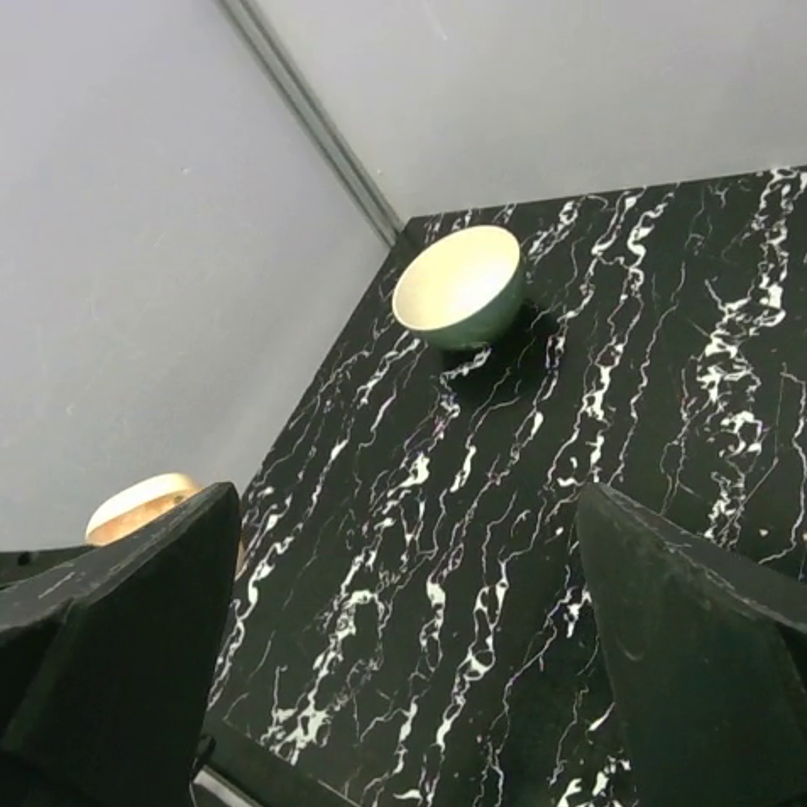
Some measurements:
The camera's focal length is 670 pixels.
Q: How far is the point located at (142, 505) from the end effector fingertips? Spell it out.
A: Fifteen centimetres
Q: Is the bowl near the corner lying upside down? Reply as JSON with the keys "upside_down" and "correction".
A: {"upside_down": false, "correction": "The bowl near the corner has its open side facing up, so its inside can be seen."}
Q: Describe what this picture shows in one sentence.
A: A gripper's two dark fingers reach over a black surface with white marble-like veins, where a bowl sits near the corner of pale walls and another bowl-like object is partly hidden behind the left finger.
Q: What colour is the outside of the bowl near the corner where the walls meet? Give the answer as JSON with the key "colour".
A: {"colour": "dark green"}
